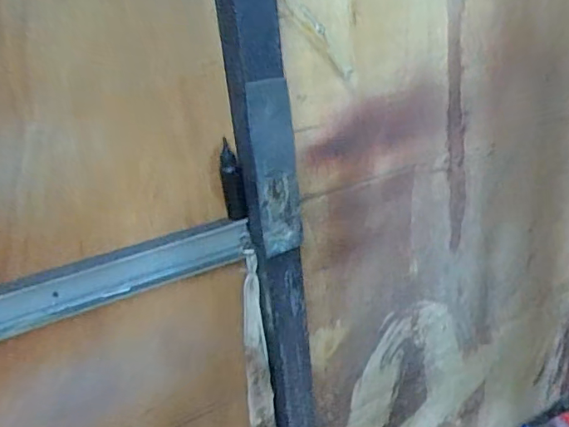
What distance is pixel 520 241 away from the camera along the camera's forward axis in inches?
56.69

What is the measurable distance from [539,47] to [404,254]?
2.088 ft

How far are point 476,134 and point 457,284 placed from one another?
0.415 meters

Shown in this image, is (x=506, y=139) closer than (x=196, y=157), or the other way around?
(x=196, y=157)

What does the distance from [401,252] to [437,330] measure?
0.321 metres

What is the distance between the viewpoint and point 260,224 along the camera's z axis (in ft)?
2.885

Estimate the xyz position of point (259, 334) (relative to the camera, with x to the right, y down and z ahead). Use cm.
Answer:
(-5.0, 24.1, 98.0)

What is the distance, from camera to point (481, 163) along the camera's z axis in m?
1.259

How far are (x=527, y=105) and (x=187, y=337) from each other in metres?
1.041

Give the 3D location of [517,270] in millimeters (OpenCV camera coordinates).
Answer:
(703, 172, 1485)

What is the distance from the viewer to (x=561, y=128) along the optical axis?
1401 millimetres

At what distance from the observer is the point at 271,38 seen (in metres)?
0.764

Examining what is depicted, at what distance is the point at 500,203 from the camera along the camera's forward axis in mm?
1348

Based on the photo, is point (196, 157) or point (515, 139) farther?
point (515, 139)

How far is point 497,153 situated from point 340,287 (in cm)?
56.3

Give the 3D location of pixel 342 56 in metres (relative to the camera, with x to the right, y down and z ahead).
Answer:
(0.113, -0.306, 0.954)

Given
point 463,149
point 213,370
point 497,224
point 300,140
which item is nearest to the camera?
point 300,140

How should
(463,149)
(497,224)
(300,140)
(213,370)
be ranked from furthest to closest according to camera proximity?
(497,224), (463,149), (213,370), (300,140)

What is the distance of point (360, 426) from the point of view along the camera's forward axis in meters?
1.309

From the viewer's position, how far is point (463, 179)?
4.065ft

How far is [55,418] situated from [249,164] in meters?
0.587

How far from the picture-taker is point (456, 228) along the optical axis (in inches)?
50.46
